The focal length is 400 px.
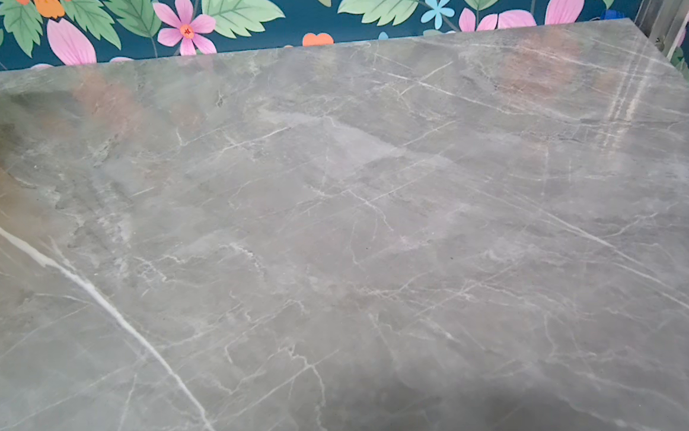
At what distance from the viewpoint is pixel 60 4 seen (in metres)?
0.42

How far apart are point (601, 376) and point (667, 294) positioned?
5.9 centimetres

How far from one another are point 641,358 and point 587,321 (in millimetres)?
25

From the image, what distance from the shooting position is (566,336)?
0.570 ft

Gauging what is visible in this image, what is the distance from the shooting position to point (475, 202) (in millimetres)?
238

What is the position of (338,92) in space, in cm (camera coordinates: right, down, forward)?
(-0.3, -9.4, 34.2)

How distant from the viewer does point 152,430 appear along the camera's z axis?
0.17 meters

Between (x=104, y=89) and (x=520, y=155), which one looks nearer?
(x=520, y=155)

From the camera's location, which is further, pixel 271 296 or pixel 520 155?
pixel 520 155

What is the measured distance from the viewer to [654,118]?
10.72 inches

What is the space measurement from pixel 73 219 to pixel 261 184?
0.403ft

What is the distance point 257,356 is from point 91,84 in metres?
0.34

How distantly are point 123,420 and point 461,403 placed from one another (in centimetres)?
14.9

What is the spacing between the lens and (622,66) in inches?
12.66

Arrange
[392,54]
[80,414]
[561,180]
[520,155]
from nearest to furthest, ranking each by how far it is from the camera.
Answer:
[80,414] < [561,180] < [520,155] < [392,54]

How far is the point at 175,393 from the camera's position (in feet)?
0.60

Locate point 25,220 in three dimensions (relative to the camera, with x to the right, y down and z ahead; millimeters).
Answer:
(-208, 5, 280)

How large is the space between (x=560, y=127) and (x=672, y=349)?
0.528 feet

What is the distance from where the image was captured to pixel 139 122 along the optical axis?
0.35 meters

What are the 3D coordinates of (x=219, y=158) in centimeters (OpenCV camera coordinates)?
(-8.7, -3.7, 29.9)

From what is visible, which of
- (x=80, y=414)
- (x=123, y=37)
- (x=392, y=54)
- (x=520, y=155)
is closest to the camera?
(x=80, y=414)

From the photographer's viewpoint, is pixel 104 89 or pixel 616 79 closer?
pixel 616 79

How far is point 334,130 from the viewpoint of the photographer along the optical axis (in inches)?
12.02
